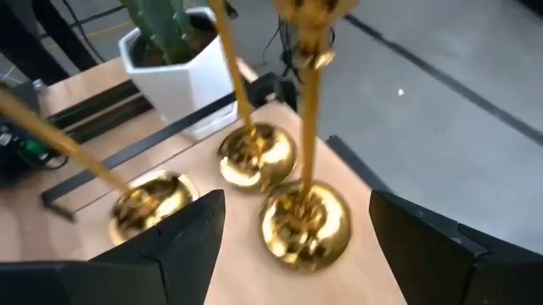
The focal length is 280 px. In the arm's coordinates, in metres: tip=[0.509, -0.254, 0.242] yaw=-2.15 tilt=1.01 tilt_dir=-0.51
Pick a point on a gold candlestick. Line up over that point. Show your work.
Gold candlestick: at (257, 148)
Going straight down, the gripper lands at: (309, 263)
Offset right in the picture ~ -0.035 m
Offset up in the picture ~ 0.085 m
Picture right, in the arm's axes = (cos(yaw), sin(yaw)) = (cos(-2.15), sin(-2.15)) = (-0.547, -0.837)
Picture up, in the arm's axes = (-sin(yaw), cos(yaw)) = (0.837, -0.547)
Move = offset right * picture right + offset up * picture up = -0.035 * (-0.547, -0.837) + 0.085 * (0.837, -0.547) = (0.090, -0.017) m
Target = tip + move = (0.509, -0.254) + (0.090, -0.017) = (0.599, -0.271) m
Distance to move = sqrt(0.090**2 + (-0.017)**2) = 0.092 m
Already lined up (within 0.02 m)? 0.092 >= 0.02, so no
